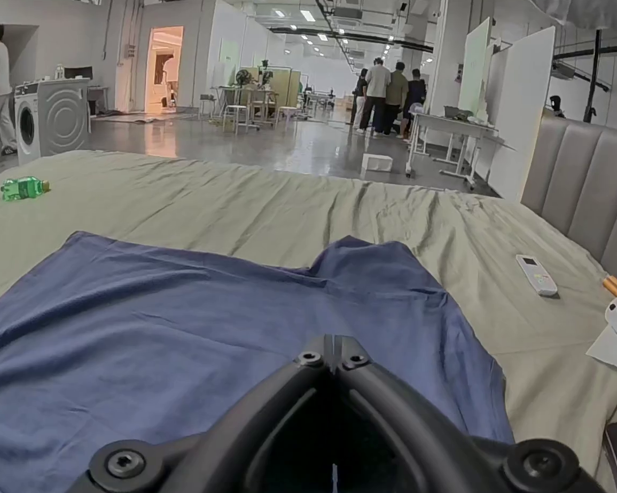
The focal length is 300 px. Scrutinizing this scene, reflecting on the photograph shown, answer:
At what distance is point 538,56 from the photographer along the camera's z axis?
72.12 inches

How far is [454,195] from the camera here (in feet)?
3.14

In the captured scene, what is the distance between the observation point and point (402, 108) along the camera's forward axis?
596.1 centimetres

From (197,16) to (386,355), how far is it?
8.04 m

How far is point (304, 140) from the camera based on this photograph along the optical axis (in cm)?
473.0

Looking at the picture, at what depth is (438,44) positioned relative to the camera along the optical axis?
459.1cm

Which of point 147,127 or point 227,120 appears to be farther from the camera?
point 227,120

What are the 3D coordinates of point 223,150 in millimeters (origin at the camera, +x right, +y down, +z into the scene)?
(-1141, -1229, 3749)

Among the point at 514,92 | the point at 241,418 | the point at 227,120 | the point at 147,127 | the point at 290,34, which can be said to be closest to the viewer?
the point at 241,418

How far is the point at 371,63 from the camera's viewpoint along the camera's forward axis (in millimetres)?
6357

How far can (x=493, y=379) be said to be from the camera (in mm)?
283

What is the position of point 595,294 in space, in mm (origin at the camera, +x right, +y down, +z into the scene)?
(583, 124, 431)

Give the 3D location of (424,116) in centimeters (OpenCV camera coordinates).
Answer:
(129.2, -144.3, 300.6)

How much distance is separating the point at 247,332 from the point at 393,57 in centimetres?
774.6

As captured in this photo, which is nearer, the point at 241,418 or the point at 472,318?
the point at 241,418

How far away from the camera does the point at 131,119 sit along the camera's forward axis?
212.53 inches

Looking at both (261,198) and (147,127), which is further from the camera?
(147,127)

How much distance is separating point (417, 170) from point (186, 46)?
20.523 ft

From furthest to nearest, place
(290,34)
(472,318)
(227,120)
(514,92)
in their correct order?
(290,34) > (227,120) > (514,92) > (472,318)

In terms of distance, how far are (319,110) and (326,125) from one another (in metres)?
0.73

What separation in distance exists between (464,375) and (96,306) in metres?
0.46

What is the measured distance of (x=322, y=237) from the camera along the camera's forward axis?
0.59 metres

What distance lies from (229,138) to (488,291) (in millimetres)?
4588
